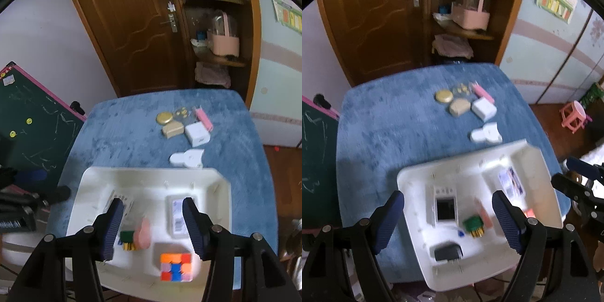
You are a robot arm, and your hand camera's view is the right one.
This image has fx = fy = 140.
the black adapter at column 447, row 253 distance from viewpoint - 24 centimeters
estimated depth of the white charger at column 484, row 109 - 39 centimeters
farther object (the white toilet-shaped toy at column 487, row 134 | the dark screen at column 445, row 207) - the white toilet-shaped toy
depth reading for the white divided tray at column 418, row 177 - 29 centimeters
